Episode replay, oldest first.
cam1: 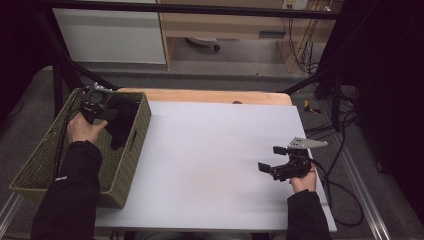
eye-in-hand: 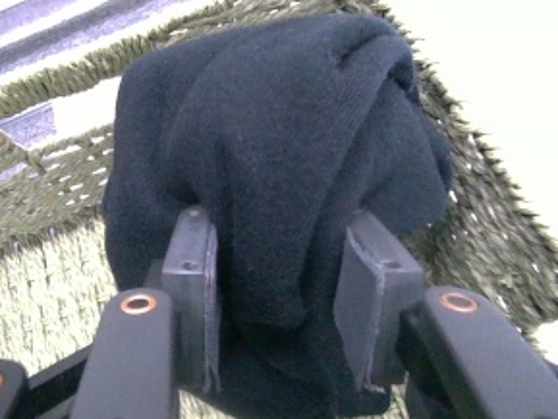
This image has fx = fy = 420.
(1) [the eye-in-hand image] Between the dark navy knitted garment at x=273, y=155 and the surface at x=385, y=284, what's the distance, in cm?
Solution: Close to 3.1 cm.
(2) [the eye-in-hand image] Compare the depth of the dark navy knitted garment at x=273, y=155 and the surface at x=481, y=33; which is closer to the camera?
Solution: Pretty sure it's the dark navy knitted garment at x=273, y=155.
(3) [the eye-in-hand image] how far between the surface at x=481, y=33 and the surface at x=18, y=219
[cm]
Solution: approx 31.9 cm
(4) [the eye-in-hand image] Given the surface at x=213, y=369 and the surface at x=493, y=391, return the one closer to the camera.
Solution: The nearer one is the surface at x=493, y=391.
